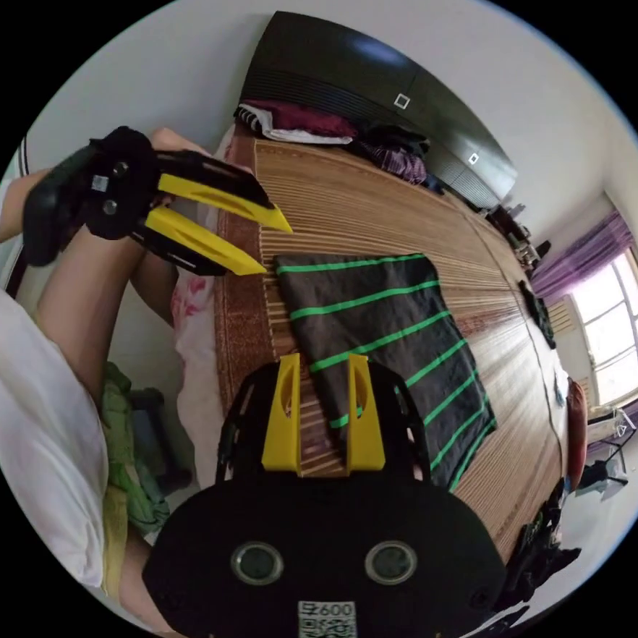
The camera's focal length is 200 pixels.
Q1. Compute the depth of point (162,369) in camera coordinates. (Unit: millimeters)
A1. 641 millimeters

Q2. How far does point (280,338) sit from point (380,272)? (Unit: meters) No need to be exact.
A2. 0.21 meters

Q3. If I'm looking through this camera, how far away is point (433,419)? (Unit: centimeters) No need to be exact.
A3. 25 centimeters

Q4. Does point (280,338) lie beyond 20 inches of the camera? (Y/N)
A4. N

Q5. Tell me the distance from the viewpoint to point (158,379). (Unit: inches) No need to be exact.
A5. 24 inches

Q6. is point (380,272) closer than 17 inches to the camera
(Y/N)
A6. Y

